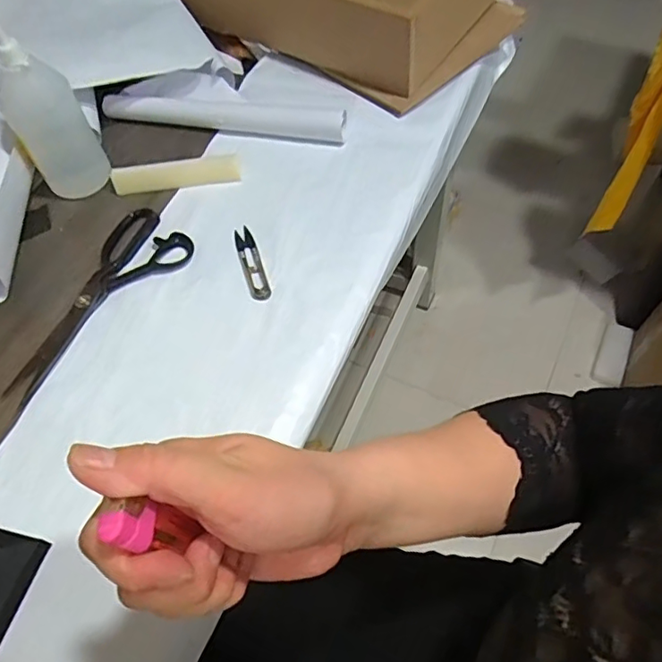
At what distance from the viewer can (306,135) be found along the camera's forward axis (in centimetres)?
67.3

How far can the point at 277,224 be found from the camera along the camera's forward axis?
611 millimetres

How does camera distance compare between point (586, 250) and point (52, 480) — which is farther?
point (586, 250)

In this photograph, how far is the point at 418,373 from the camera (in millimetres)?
1320

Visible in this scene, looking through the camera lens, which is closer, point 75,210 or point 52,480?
point 52,480

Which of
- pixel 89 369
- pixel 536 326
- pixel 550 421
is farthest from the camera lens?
pixel 536 326

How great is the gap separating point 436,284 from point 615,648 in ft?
3.945

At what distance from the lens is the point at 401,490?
271 millimetres

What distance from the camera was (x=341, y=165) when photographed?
65.0 cm

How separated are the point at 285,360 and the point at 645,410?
30.2 cm

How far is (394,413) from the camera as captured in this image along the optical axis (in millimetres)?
1297

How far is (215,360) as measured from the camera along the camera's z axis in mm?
530

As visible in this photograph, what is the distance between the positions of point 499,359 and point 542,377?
10.7 centimetres

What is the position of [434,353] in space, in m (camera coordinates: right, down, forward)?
(0.246, 0.055, 1.337)

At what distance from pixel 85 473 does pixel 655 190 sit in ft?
5.182

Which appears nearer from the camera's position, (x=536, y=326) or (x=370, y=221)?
(x=370, y=221)

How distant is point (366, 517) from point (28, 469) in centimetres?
34.6

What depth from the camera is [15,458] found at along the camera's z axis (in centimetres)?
47.0

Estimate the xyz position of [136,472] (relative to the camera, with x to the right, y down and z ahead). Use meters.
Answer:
(-0.071, 0.052, 0.203)

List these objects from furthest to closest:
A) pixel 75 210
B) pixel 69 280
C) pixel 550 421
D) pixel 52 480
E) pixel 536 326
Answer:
pixel 536 326, pixel 75 210, pixel 69 280, pixel 52 480, pixel 550 421

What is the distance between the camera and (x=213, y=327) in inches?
21.46

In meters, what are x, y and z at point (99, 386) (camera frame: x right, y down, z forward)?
(-0.217, 0.052, 0.517)

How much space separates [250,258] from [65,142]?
0.819 ft
